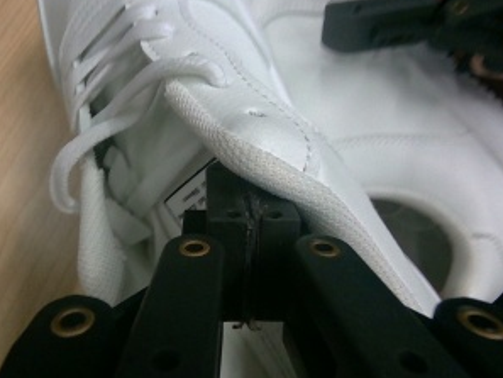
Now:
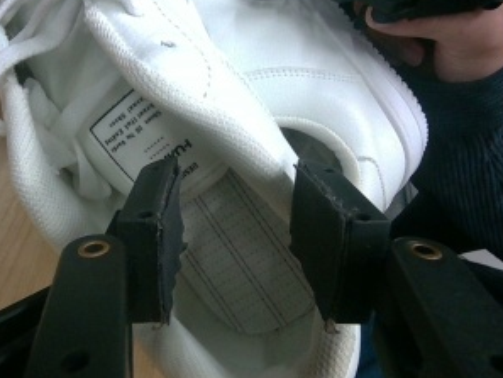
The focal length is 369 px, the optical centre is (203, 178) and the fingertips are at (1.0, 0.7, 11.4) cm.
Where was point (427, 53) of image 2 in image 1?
out of view
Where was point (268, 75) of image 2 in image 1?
[360, 143]
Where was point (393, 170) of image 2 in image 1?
out of view
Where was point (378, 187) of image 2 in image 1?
[500, 268]
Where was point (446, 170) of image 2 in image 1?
out of view
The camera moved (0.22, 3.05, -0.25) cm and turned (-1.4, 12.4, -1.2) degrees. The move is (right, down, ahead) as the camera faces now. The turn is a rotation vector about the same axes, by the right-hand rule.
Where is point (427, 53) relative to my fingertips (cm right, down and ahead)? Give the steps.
Same point in image 1: out of view, so can't triangulate
Estimated depth: about 21.6 cm
Right of the camera: about 13.3 cm
Down from the camera: about -7.4 cm
From the fingertips = (right, down, depth) - fingertips = (13.3, -7.4, 21.6) - (1.0, 0.7, 11.4) = (12.3, -8.1, 10.2) cm
Between the fingers? no
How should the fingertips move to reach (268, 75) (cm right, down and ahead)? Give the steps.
Same point in image 1: (360, 143)
Lens distortion: small
Corrected for the turn = (360, 143) rotated by (1.4, -12.4, 1.2) degrees = (273, 139)
Shift in y = 139 - 75 = 64 px
Pixels from centre = 139 - 178 = -39 px
Depth = (focal length * move down - pixels from centre * move ahead) / shift = (369 * 3.05 - (-39) * (-0.25)) / 64 = (1125.45 - 9.75) / 64 = 1115.7 / 64 = 17.4 cm
Right of the camera = (x - centre x) * depth / focal length = (268 - 203) * 17.4 / 369 = 3.1 cm
Down from the camera = (y - centre y) * depth / focal length = (75 - 178) * 17.4 / 369 = -4.9 cm
From the fingertips = (right, down, depth) - fingertips = (3.1, -4.9, 17.4) - (1.0, 0.7, 11.4) = (2.1, -5.6, 6.0) cm
Between the fingers? no
